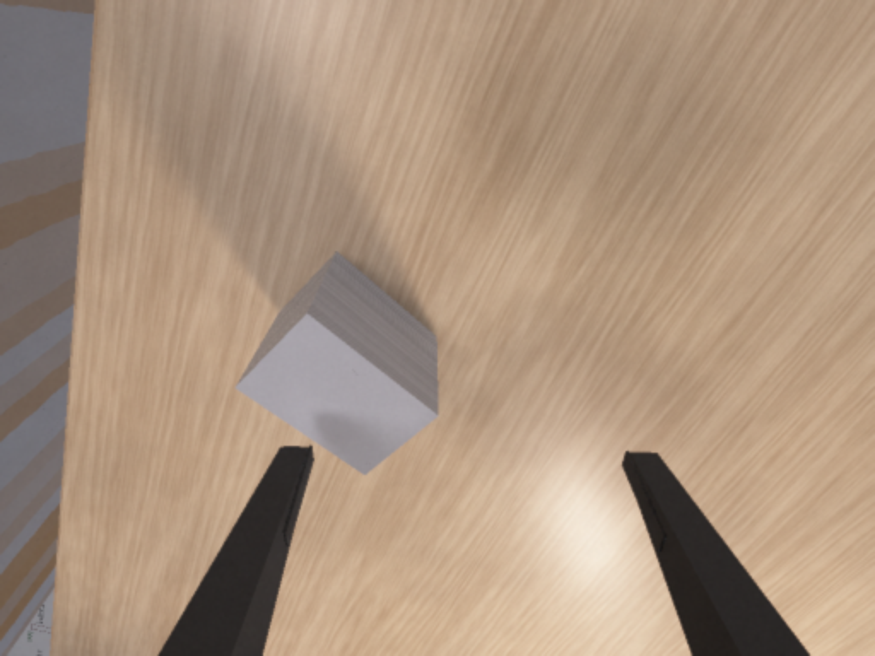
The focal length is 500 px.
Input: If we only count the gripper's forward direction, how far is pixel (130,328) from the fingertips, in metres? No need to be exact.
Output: around 0.06 metres
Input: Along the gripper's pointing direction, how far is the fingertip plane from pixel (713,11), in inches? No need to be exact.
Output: around 3 inches
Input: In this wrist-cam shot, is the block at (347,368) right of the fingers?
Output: no
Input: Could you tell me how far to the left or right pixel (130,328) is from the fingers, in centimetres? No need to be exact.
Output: 12 centimetres left
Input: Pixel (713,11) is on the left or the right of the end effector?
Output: right
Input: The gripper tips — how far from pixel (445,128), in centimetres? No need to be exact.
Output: around 9 centimetres
